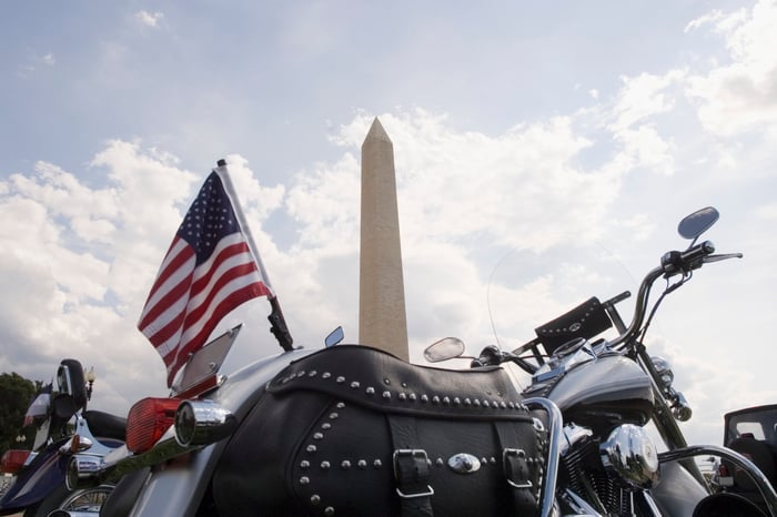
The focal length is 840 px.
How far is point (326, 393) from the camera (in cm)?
180.8
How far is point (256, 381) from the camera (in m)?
2.061
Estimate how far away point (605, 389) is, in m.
2.468
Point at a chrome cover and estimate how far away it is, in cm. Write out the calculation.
Location: (632, 456)
Opposite edges: (612, 432), (654, 485)
Size in the image = sqrt((654 - 612)**2 + (485 - 432)**2) = 68 px
Real size ~ 18.0 cm
Distance from the camera = focal length * real size / size in the image = 840 * 18.0 / 68 = 222.4 cm
